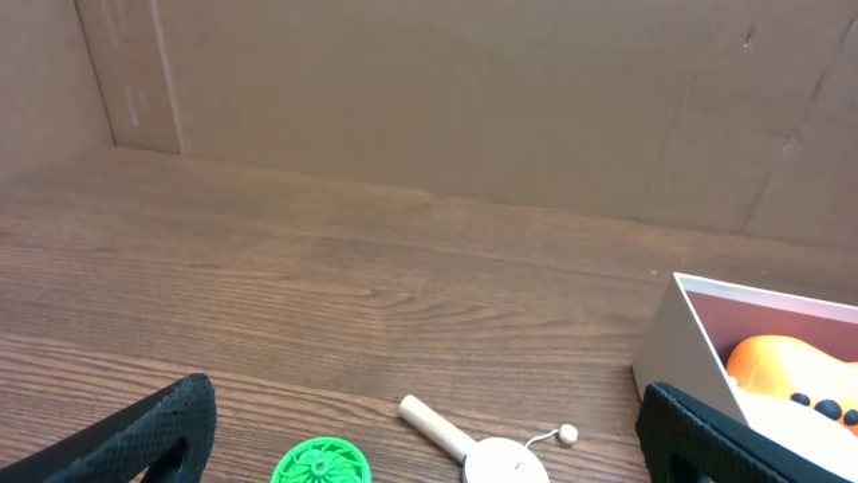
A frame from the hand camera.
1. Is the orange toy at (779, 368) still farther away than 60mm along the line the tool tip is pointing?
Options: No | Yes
Yes
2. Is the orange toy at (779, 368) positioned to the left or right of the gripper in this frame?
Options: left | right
right
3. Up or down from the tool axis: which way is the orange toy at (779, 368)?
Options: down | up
down
